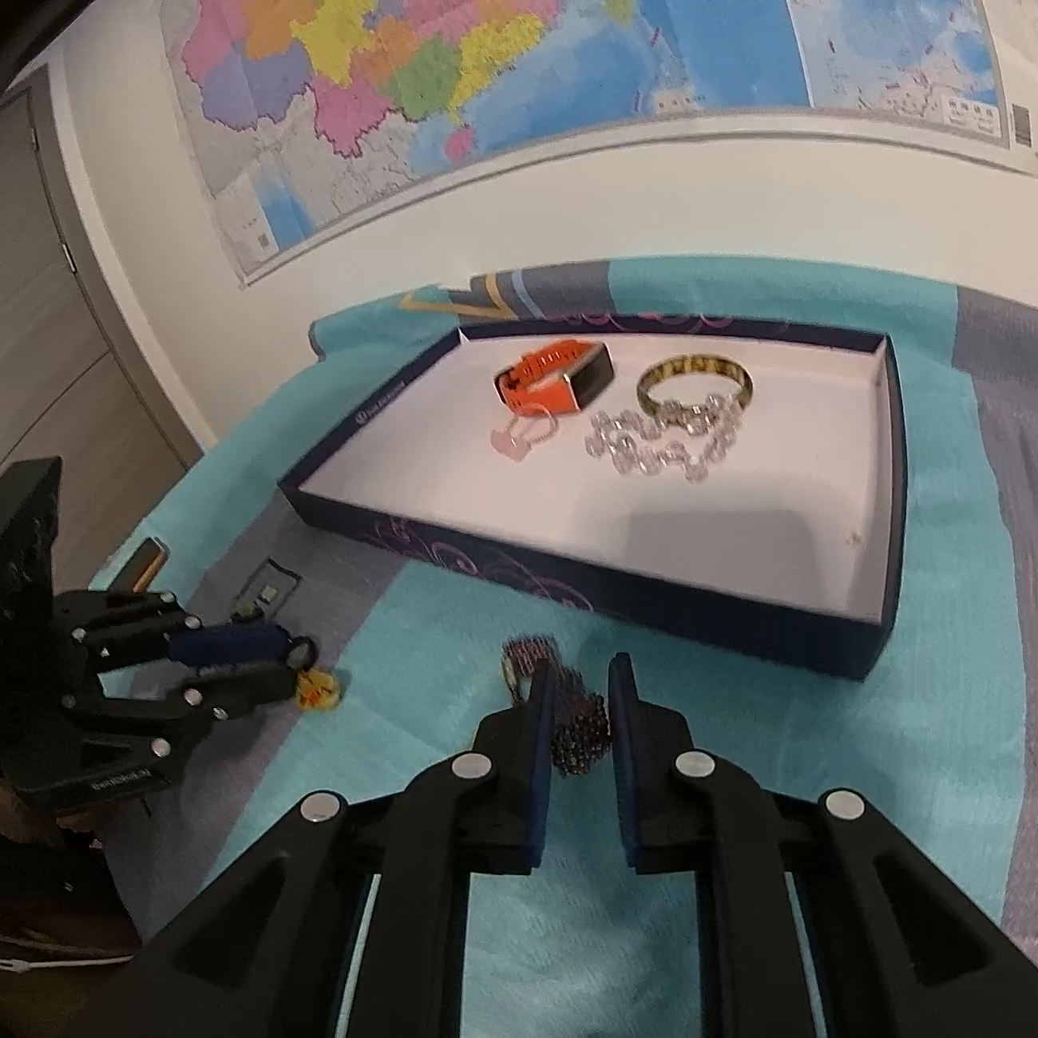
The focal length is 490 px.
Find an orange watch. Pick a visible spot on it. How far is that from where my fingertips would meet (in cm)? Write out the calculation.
Where the fingertips would meet: at (581, 686), depth: about 12.9 cm
Orange watch: at (585, 369), depth: about 25.1 cm
Ahead = object depth - fingertip depth = 25.1 - 12.9 = 12.2 cm
Right of the fingertips: about 0.3 cm
Down from the fingertips: about -13.5 cm
Straight-line distance = sqrt(ahead^2 + right^2 + down^2) = sqrt(12.2^2 + 0.3^2 + (-13.5)^2) = 18.2 cm
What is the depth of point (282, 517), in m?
0.278
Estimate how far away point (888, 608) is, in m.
0.112
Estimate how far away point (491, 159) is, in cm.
30.2
